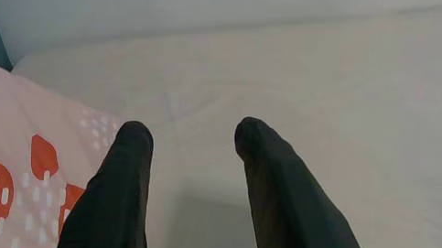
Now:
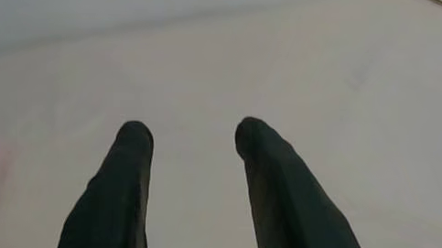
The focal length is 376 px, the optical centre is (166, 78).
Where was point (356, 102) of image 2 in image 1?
out of view
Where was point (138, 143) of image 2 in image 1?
on the gripper
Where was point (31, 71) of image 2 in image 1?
[137, 59]
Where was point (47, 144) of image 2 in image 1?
[168, 125]
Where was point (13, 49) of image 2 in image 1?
[115, 38]
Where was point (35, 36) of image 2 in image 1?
[137, 26]
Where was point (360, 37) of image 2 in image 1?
out of view
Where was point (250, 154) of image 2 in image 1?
on the gripper
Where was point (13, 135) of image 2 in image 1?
[133, 116]
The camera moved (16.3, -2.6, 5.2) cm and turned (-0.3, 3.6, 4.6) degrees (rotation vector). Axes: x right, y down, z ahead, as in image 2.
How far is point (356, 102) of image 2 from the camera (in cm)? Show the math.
Same point in image 1: out of view, so can't triangulate
Depth by eye ≈ 60.0 cm
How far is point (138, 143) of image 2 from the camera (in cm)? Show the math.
Same point in image 1: it moves with the camera, so can't triangulate
Depth by eye ≈ 9.3 cm
